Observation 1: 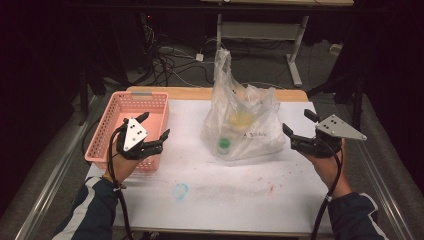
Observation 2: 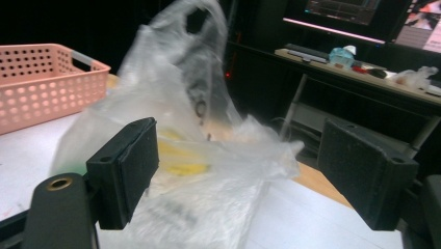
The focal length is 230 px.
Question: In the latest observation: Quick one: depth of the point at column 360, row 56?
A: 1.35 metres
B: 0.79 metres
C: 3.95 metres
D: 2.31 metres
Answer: A

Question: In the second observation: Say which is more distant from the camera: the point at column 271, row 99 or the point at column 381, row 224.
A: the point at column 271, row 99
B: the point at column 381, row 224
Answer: A

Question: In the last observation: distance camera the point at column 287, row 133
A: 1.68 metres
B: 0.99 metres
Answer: A

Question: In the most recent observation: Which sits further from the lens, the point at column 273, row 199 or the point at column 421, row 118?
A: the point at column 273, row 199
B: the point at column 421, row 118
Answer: B

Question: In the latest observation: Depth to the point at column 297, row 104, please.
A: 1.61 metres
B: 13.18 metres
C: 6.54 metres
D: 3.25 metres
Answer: A

